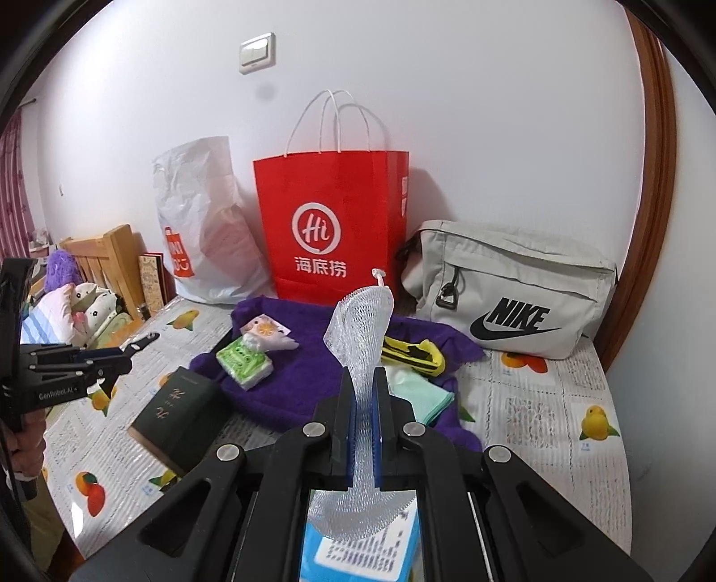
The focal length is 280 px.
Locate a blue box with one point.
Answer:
(358,552)

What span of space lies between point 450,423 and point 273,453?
253 mm

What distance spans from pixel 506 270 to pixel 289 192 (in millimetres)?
343

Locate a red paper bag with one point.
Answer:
(332, 224)

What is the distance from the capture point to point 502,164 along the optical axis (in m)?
0.384

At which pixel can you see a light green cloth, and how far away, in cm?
(414,391), 28.3 cm

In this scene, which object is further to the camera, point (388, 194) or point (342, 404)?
point (388, 194)

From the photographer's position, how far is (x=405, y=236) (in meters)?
0.479

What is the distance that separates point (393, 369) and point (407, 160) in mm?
326

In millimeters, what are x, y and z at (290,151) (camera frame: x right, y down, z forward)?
(-145, -304, 472)

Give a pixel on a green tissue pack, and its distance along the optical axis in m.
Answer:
[243,360], 0.346 m

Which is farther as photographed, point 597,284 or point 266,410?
point 597,284

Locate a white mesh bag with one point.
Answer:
(360, 328)

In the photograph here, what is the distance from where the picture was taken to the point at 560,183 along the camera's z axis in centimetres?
36.1

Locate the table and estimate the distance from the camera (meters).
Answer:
(537, 417), 0.291 meters

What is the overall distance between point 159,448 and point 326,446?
258 millimetres

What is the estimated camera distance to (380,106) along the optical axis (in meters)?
0.388

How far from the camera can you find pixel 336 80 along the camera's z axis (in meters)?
0.376

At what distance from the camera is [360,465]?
105 millimetres

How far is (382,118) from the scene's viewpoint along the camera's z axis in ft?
1.311

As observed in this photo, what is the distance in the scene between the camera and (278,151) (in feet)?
1.567

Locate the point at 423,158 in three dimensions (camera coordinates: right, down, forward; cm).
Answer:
(10.2, -25.3, 42.2)

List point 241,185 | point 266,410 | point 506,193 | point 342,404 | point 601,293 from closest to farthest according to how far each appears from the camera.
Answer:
1. point 342,404
2. point 266,410
3. point 601,293
4. point 506,193
5. point 241,185
